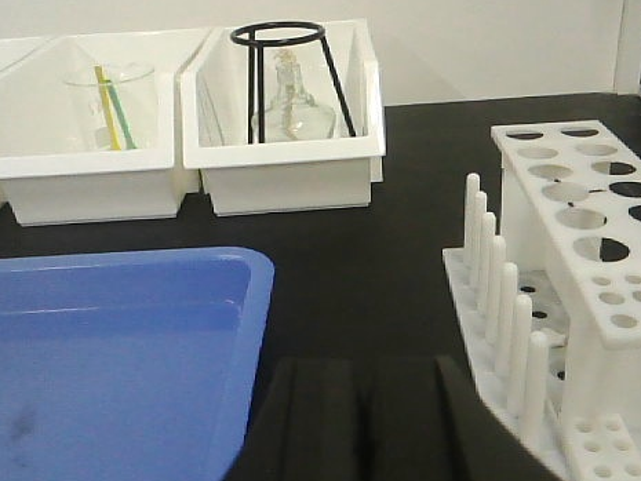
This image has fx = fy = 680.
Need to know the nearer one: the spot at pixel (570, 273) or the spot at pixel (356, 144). the spot at pixel (570, 273)
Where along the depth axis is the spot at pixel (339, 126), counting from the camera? 63.6 cm
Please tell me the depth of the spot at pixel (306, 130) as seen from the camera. 61.5 cm
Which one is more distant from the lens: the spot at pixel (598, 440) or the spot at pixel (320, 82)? the spot at pixel (320, 82)
